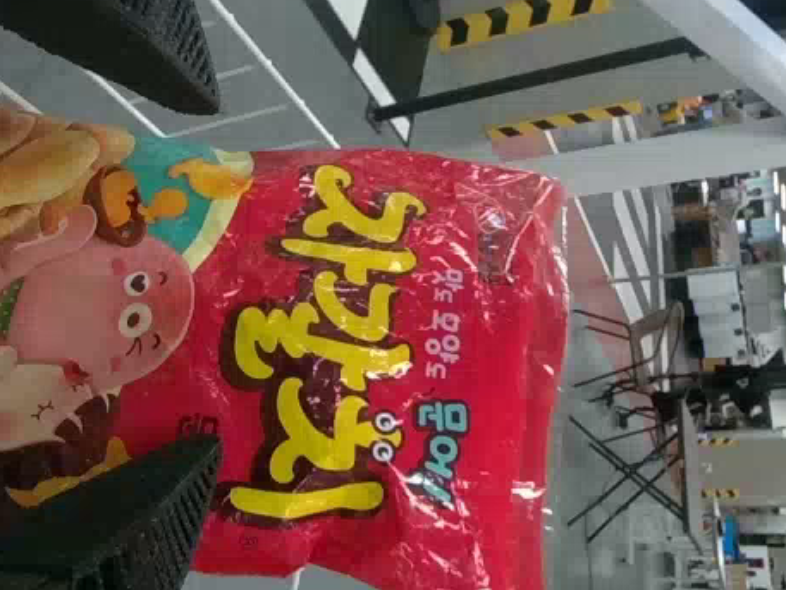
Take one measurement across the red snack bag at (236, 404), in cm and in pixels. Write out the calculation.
Physical size ≈ 14.4 cm
Opposite edges: (218, 571), (265, 152)
Size in pixels = √((265 - 218)² + (571 - 152)²) = 422 px
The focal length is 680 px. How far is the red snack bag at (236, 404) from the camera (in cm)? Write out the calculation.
Distance = focal length · physical size / size in pixels = 680 · 14.4 / 422 = 23.2 cm
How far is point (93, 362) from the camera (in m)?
0.197
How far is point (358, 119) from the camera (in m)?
2.314
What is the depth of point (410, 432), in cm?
20.1
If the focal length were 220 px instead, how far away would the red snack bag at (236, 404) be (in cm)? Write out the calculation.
Distance = focal length · physical size / size in pixels = 220 · 14.4 / 422 = 7.5 cm
